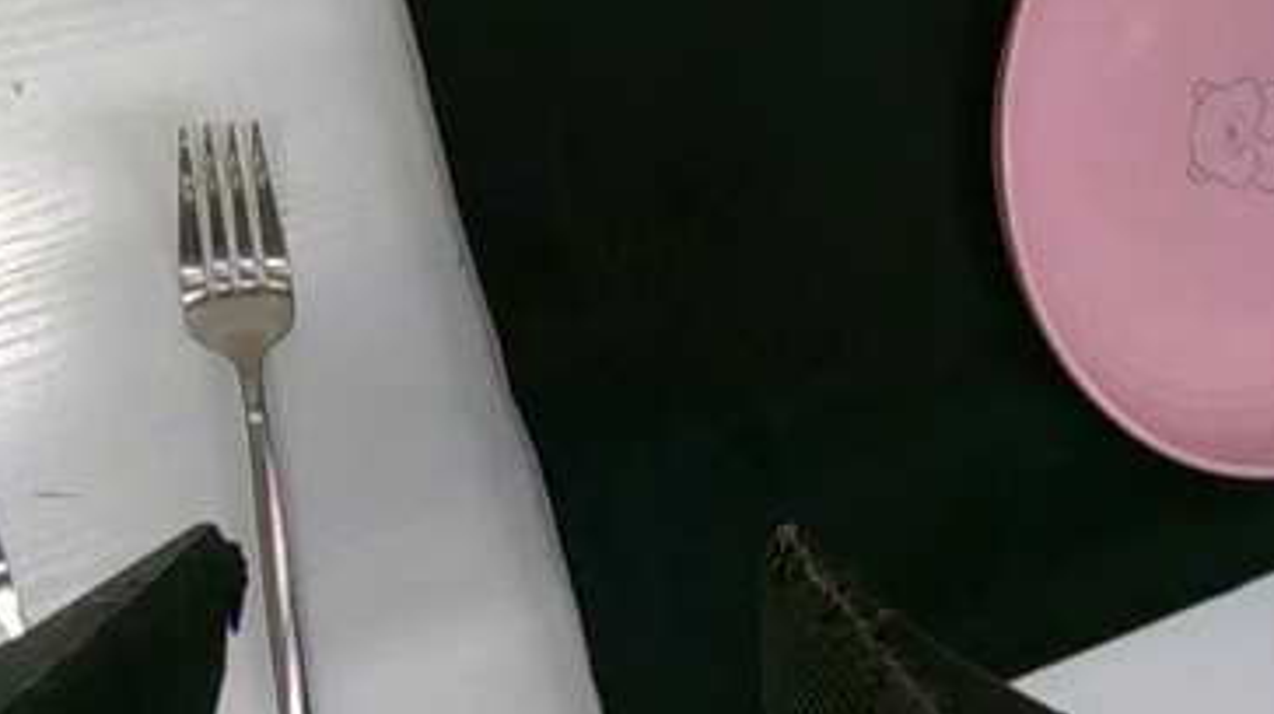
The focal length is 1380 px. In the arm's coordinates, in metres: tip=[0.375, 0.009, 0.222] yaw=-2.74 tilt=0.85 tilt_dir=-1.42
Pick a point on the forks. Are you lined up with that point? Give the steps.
Forks: pixel (253, 425)
Where the gripper would land if lowered straight down: (303, 405)
Gap right in the picture ≈ -0.013 m
Gap up in the picture ≈ -0.004 m
Picture right, in the arm's axes = (cos(yaw), sin(yaw)) = (cos(-2.74), sin(-2.74)) = (-0.920, -0.391)
Picture up, in the arm's axes = (-sin(yaw), cos(yaw)) = (0.391, -0.920)
Move = gap right * picture right + gap up * picture up = -0.013 * (-0.920, -0.391) + (-0.004) * (0.391, -0.920) = (0.010, 0.009) m
Target = tip + move = (0.375, 0.009) + (0.010, 0.009) = (0.385, 0.018) m
Length of the move = sqrt(0.010^2 + 0.009^2) = 0.013 m
Lined up (within 0.02 m)? 0.013 < 0.02, so yes
